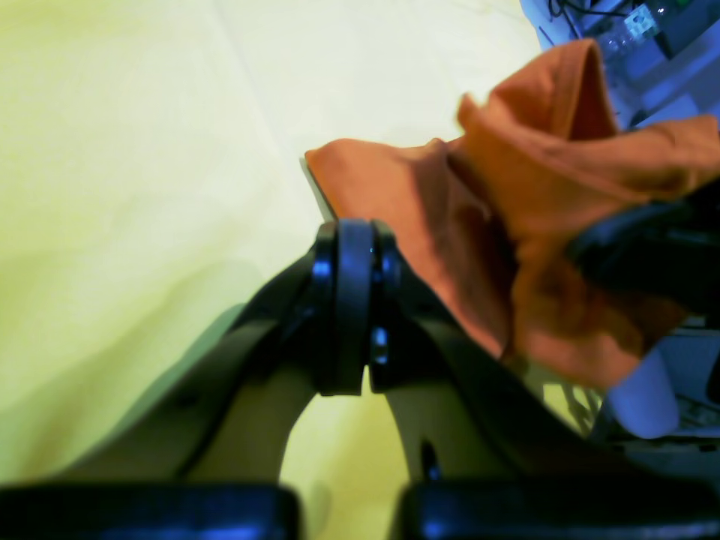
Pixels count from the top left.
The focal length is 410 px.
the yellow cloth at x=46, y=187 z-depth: 11.4 centimeters
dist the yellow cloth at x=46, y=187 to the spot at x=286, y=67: 13.0 centimeters
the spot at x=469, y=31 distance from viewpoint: 40.2 centimeters
